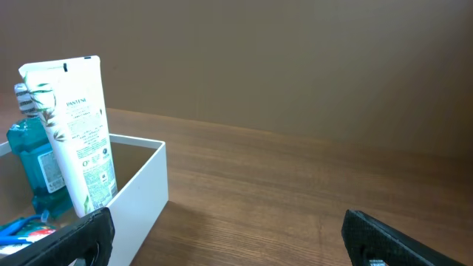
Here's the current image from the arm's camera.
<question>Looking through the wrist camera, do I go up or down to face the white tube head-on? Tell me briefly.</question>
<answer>Direction: up.</answer>
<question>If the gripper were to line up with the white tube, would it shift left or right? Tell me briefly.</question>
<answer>From what I can see, left.</answer>
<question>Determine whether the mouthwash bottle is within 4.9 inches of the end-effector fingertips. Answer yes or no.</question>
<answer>No.</answer>
